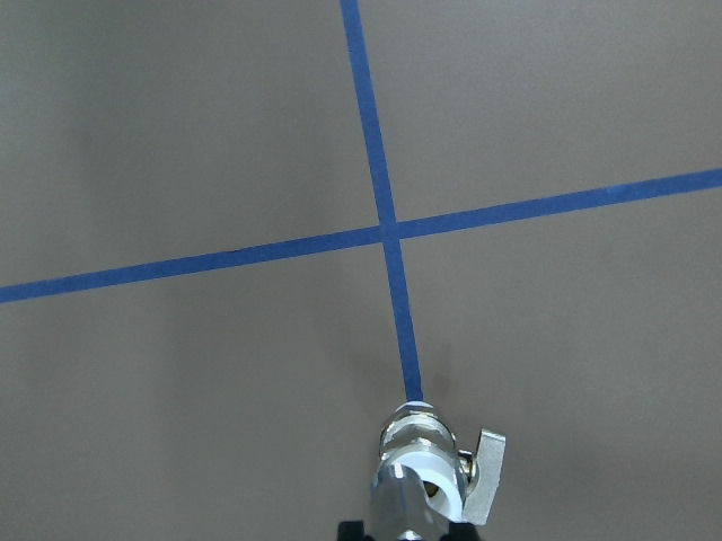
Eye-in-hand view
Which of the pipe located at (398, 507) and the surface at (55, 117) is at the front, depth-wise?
the pipe located at (398, 507)
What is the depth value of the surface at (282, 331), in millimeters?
approximately 314 mm
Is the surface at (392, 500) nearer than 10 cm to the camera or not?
no
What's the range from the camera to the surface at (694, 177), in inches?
approximately 11.2 in
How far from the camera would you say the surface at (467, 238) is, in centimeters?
approximately 29.9 cm
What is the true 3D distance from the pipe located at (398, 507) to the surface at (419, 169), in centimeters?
approximately 19.3 cm
